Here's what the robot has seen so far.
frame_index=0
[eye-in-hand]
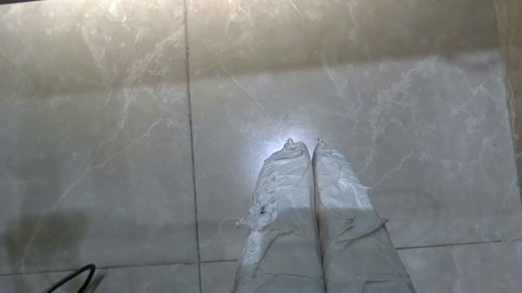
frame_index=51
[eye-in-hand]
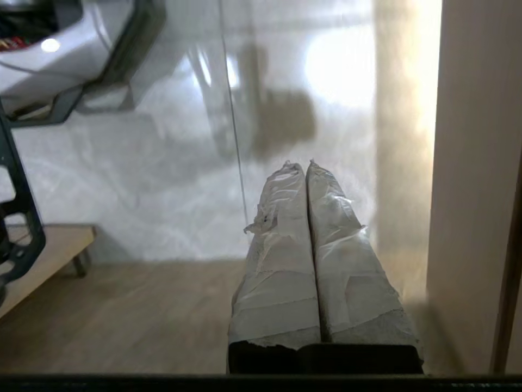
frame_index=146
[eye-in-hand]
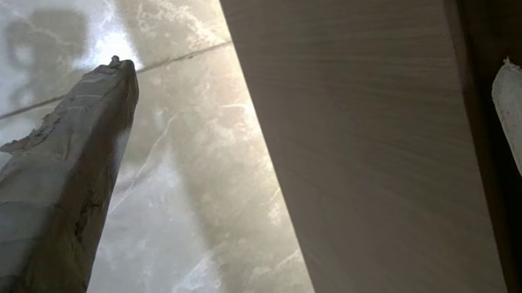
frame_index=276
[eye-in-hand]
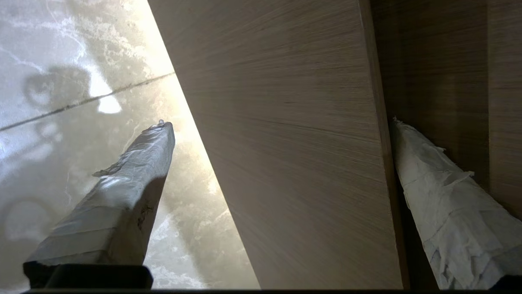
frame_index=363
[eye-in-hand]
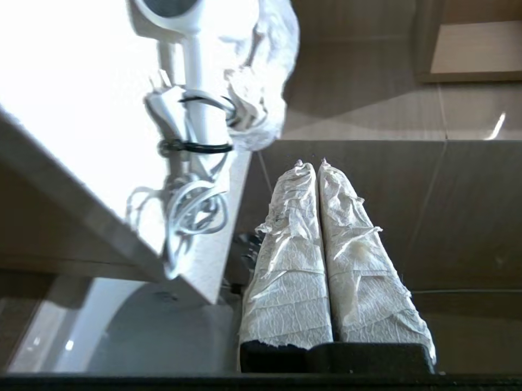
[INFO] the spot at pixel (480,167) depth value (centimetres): 51.8
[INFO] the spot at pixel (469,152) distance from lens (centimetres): 50.2
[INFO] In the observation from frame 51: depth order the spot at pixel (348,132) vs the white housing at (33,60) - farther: spot at pixel (348,132)
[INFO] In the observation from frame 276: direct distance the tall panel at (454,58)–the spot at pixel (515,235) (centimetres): 5.0
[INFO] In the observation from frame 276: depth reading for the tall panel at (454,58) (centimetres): 8.3
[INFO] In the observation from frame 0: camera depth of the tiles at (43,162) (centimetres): 82.8
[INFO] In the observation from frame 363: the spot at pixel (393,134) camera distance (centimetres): 52.0
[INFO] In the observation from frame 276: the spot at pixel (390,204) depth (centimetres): 11.2
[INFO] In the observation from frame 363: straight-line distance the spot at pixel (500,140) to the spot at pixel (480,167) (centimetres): 5.5
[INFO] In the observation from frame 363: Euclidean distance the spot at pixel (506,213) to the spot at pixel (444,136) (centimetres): 21.4
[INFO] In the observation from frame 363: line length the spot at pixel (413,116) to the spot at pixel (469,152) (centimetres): 9.8
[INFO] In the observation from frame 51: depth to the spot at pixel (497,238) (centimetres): 43.1
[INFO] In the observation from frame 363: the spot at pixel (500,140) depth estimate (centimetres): 47.6
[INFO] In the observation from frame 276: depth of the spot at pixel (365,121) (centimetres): 10.4
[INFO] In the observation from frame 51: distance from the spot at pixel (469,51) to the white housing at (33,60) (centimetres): 70.6
